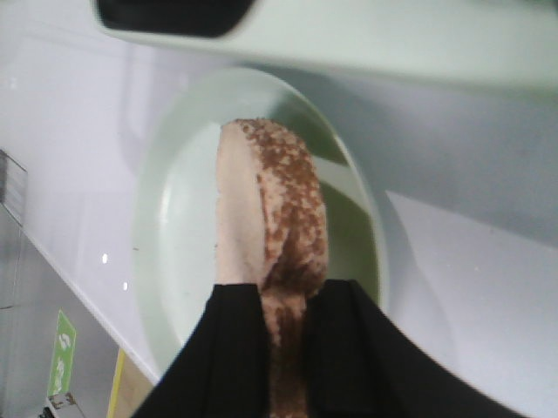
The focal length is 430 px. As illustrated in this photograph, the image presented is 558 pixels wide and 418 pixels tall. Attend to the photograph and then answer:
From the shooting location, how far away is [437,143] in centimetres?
16.1

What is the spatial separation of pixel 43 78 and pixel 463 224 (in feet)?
1.548

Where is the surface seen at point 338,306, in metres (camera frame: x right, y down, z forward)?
(0.014, 0.025, 0.098)

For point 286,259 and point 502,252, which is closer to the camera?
point 286,259

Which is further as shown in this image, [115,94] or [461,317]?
[115,94]

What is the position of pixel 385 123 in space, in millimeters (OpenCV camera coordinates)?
(44, -31, 175)

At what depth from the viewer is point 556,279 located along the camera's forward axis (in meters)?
0.136

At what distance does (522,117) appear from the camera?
0.463ft

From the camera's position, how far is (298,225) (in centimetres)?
9.5

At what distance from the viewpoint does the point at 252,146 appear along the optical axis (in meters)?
0.108

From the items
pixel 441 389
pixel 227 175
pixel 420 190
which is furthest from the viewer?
pixel 420 190

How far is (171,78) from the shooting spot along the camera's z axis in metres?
0.291

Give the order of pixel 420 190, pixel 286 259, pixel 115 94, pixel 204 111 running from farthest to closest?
pixel 115 94 > pixel 204 111 > pixel 420 190 > pixel 286 259

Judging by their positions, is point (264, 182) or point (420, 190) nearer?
point (264, 182)

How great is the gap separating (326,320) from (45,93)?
474 mm

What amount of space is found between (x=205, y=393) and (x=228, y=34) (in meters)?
0.122

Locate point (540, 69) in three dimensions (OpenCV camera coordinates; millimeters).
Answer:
(53, -26, 87)

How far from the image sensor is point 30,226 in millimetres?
502

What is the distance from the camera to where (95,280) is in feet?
1.237

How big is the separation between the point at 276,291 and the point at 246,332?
13mm

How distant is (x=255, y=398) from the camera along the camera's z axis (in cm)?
7.2

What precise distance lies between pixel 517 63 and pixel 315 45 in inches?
2.22
